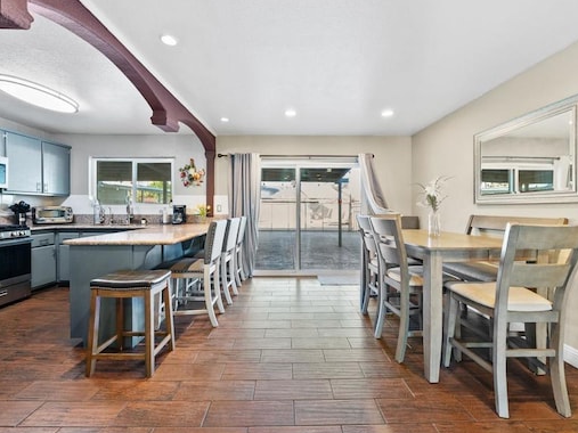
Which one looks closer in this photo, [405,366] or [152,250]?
[405,366]

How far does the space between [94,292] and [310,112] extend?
9.33 feet

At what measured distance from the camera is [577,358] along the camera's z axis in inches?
79.7

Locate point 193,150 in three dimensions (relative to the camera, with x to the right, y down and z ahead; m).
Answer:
(-1.53, -1.05, 4.77)

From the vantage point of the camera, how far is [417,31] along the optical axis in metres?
1.96

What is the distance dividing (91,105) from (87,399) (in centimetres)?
319

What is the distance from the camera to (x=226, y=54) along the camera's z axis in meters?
2.28

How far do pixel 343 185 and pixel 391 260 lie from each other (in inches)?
148

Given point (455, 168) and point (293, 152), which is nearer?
point (455, 168)

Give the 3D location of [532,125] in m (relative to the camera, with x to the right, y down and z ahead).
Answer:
(2.00, -0.74, 2.43)

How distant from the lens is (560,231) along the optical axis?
56.5 inches

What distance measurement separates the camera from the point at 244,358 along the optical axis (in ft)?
7.02

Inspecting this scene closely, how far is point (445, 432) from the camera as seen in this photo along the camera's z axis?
143cm

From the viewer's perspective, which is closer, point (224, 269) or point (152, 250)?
point (152, 250)

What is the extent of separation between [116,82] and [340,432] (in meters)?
3.36

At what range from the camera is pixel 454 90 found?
2925 mm

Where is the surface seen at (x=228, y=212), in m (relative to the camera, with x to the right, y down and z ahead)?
(-0.94, -0.06, 4.65)

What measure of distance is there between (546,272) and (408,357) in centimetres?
107

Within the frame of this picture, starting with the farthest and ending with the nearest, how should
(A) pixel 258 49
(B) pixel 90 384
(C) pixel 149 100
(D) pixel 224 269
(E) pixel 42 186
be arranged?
(E) pixel 42 186, (D) pixel 224 269, (C) pixel 149 100, (A) pixel 258 49, (B) pixel 90 384

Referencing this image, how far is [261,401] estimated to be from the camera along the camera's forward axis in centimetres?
166

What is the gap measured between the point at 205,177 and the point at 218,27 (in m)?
2.93

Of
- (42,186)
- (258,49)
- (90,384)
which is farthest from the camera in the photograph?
(42,186)

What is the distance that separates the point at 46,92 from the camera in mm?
2797
